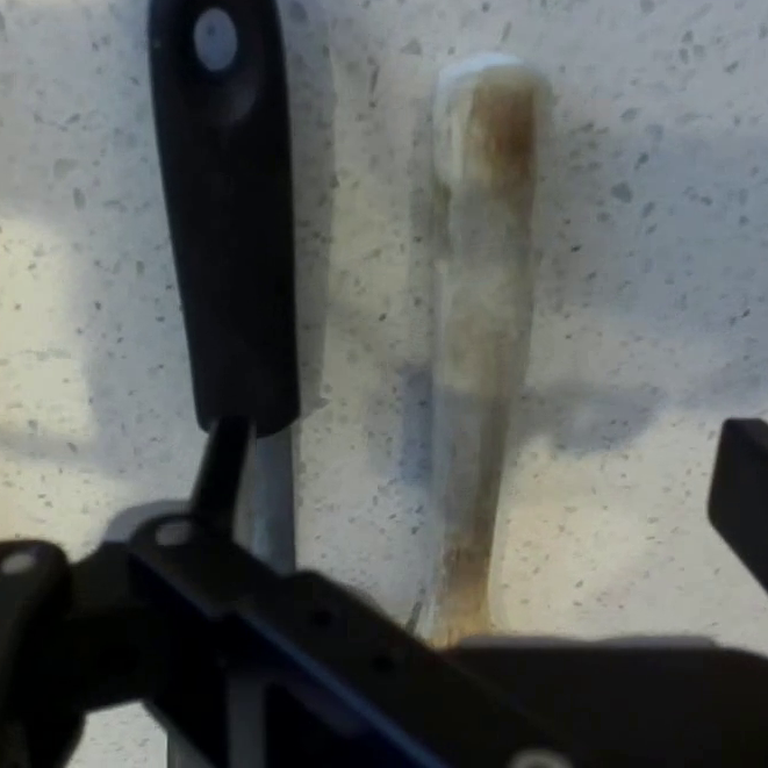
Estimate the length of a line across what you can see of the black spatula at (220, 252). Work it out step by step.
True size ≈ 2.6 cm
Endpoints: (174, 256), (293, 246)
Apparent size = √((293 − 174)² + (256 − 246)²) = 119 px
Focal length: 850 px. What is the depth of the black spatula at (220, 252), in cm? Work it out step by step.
Distance from the camera = focal length × true size / apparent size = 850 × 2.6 / 119 = 18.6 cm
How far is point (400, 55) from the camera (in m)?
0.186
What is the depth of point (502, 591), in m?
0.291
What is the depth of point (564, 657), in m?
0.094
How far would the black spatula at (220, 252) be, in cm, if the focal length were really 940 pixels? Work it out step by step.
Distance from the camera = focal length × true size / apparent size = 940 × 2.6 / 119 = 20.5 cm
